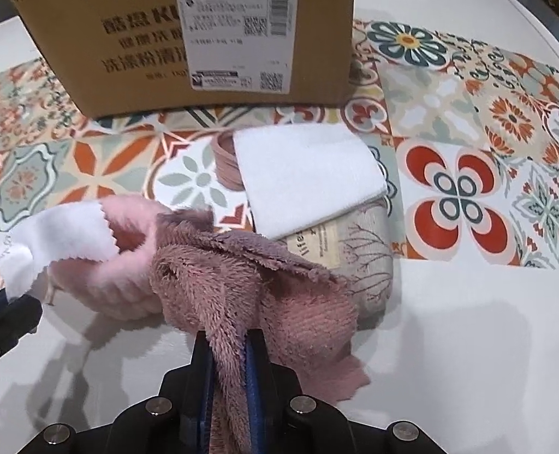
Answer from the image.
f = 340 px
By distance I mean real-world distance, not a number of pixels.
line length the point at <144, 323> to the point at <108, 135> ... 0.171 m
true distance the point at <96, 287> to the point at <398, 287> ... 0.165 m
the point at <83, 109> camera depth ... 0.249 m
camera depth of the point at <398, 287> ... 0.188 m
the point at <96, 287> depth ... 0.145 m
